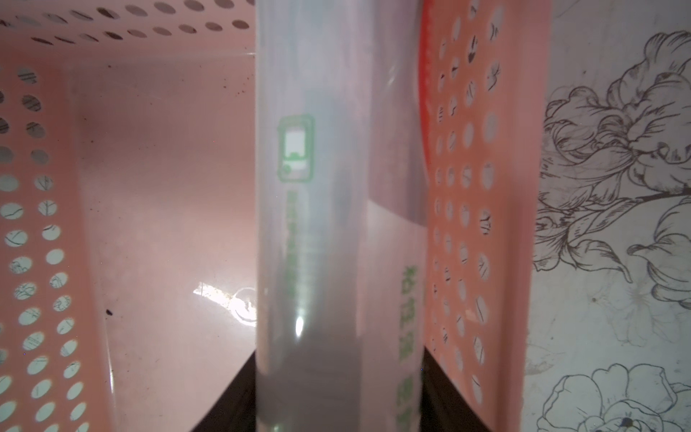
the surface at x=98, y=61 distance from lens: 6 inches
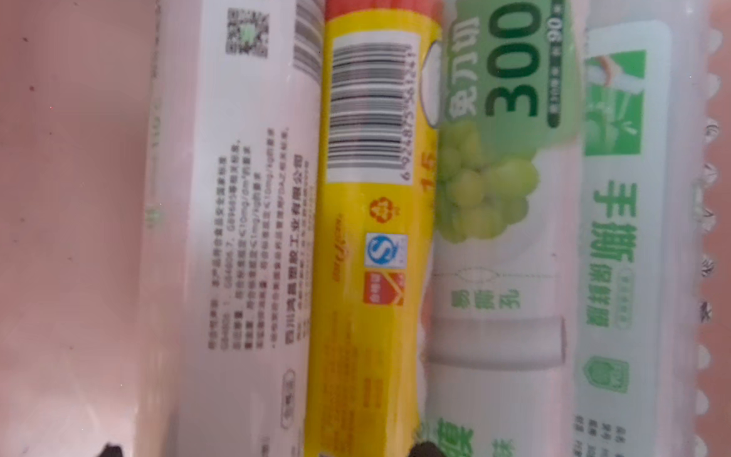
the surface at x=1, y=105 distance from lens: 4 inches
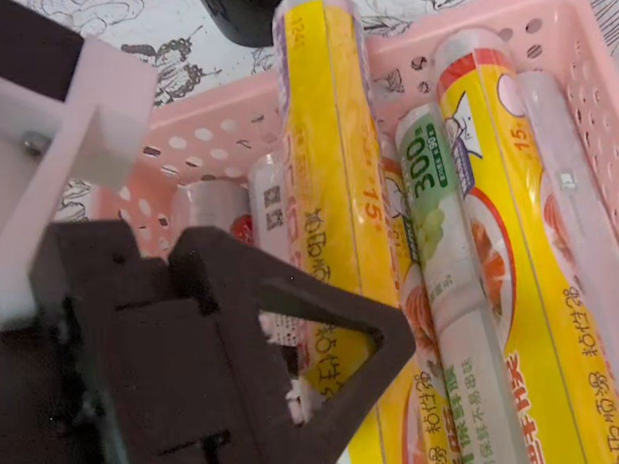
the surface at x=562, y=422 distance from lens: 7 inches
